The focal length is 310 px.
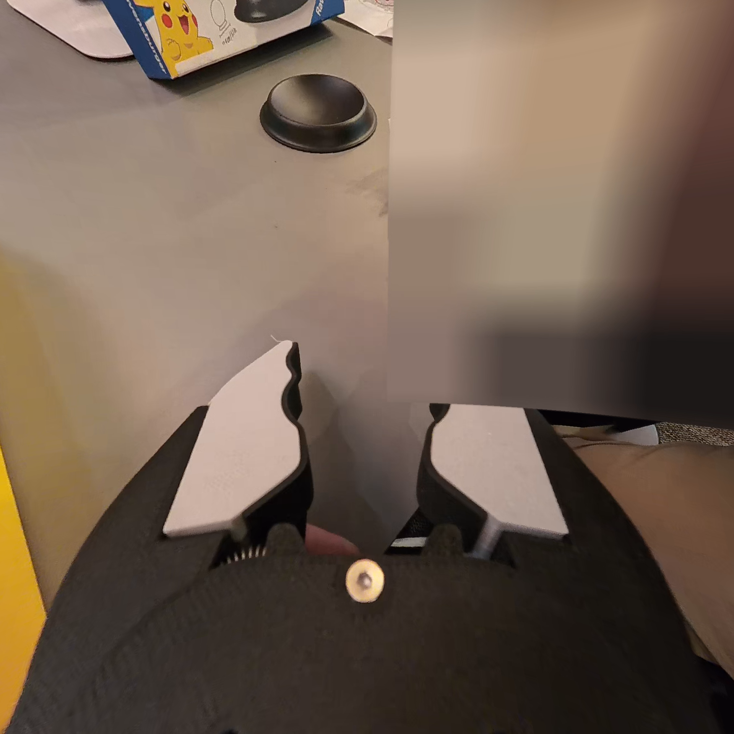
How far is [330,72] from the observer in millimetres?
276

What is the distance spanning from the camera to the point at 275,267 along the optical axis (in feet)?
0.593

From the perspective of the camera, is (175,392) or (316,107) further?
(316,107)

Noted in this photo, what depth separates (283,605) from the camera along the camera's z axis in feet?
0.151

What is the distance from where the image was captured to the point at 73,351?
0.151m

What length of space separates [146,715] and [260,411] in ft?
0.193

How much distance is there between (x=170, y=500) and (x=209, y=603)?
0.027 m

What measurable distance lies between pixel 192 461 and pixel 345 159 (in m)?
0.235

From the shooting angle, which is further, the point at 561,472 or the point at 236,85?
the point at 236,85

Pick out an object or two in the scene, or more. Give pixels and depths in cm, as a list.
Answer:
- grey table [159,222]: 19.0 cm
- pale flat mat [79,28]: 27.2 cm
- black round dish-shaped stand [317,115]: 22.7 cm

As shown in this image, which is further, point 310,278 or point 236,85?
point 236,85

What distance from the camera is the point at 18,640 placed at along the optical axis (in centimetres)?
10.1

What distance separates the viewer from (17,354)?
0.148m

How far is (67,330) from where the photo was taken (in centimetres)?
15.5

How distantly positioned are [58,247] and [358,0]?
40.8 cm

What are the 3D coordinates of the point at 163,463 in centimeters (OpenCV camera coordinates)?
(-4.8, 2.3, 7.3)

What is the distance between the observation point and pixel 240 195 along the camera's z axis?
0.671 ft

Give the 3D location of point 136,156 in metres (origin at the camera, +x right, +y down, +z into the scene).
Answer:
(-0.160, -0.146, 0.213)
